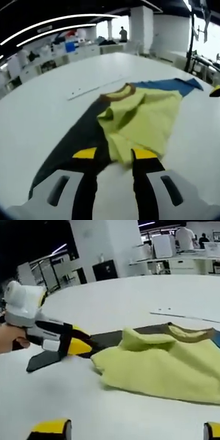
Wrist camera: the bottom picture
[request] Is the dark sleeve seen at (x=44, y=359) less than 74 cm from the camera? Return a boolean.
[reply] true
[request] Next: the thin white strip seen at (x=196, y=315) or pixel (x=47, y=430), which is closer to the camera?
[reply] pixel (x=47, y=430)
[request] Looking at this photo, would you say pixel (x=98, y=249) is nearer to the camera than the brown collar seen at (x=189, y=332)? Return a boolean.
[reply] false
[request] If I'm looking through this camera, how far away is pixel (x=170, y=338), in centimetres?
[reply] 28.3 cm
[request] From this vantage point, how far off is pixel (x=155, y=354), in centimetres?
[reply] 28.4 cm
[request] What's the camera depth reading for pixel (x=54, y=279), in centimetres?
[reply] 607.0 cm
